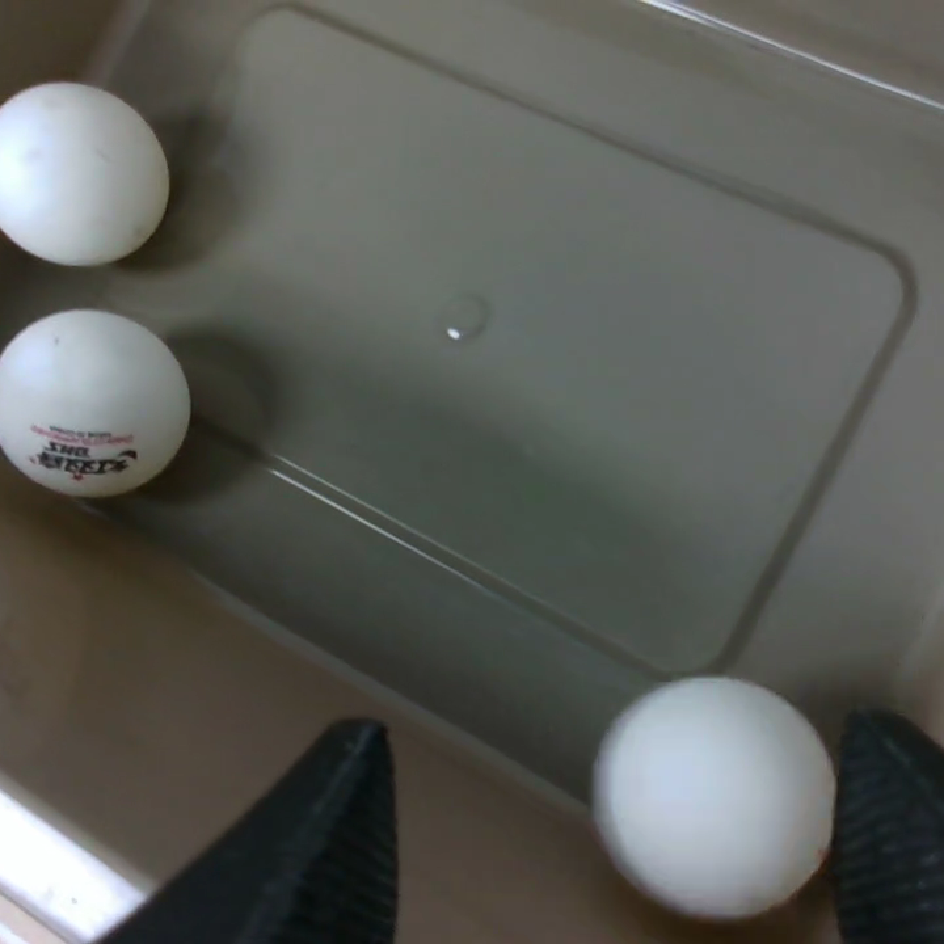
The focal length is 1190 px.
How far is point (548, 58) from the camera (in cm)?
26.9
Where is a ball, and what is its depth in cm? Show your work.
Pixel: (88, 395)
Edges: (89, 310), (89, 496)
Apparent size = 496 - 310 = 186 px
Physical size ≈ 3.8 cm
Depth = focal length * physical size / apparent size = 1190 * 3.8 / 186 = 24.3 cm
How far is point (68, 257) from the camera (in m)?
0.267
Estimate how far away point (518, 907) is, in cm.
19.3
